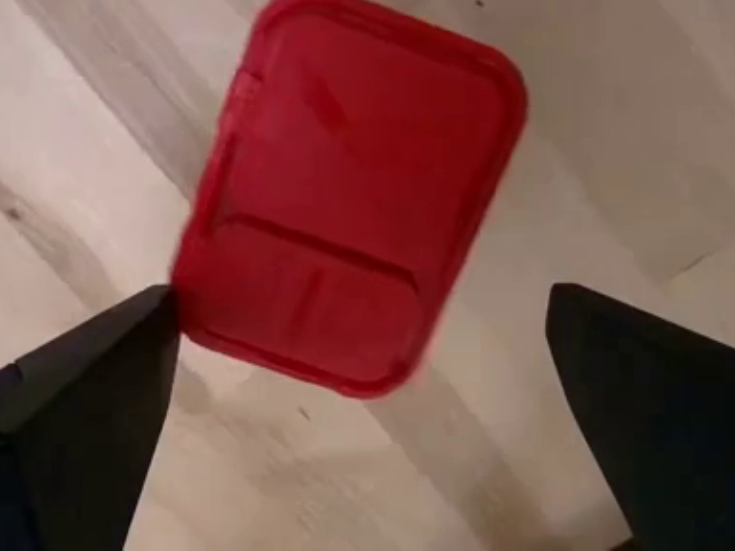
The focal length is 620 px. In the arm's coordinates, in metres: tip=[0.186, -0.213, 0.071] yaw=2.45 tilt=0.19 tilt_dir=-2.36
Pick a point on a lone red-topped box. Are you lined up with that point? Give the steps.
Lone red-topped box: at (349, 188)
Going straight down, the gripper lands at: (358, 320)
Error right in the picture ≈ -0.002 m
Error up in the picture ≈ 0.024 m
Picture right, in the arm's axes = (cos(yaw), sin(yaw)) = (cos(2.45), sin(2.45)) = (-0.770, 0.638)
Picture up, in the arm's axes = (-sin(yaw), cos(yaw)) = (-0.638, -0.770)
Move = error right * picture right + error up * picture up = -0.002 * (-0.770, 0.638) + 0.024 * (-0.638, -0.770) = (-0.014, -0.020) m
New position = tip + move = (0.186, -0.213) + (-0.014, -0.020) = (0.172, -0.233) m
Length of the move = sqrt((-0.014)^2 + (-0.020)^2) = 0.024 m
Lined up (within 0.02 m)? 0.024 >= 0.02, so no
